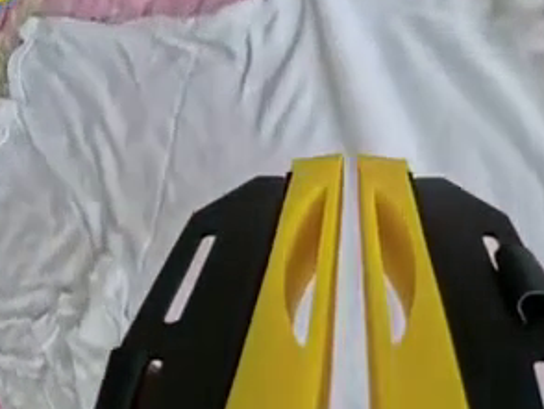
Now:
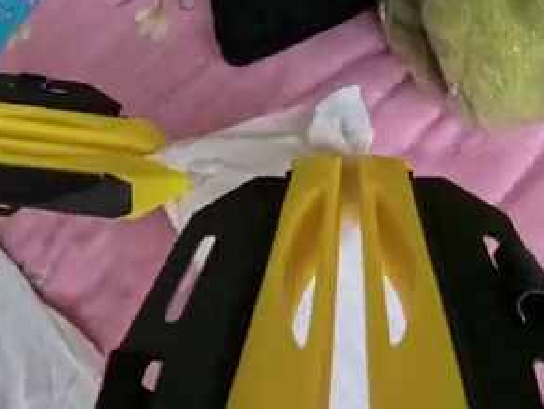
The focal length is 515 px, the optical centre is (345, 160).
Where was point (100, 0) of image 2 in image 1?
out of view
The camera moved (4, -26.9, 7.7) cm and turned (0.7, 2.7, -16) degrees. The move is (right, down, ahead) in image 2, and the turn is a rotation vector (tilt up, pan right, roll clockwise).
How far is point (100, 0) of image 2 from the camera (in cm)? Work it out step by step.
In image 1: out of view, so can't triangulate
Depth ≈ 42.3 cm
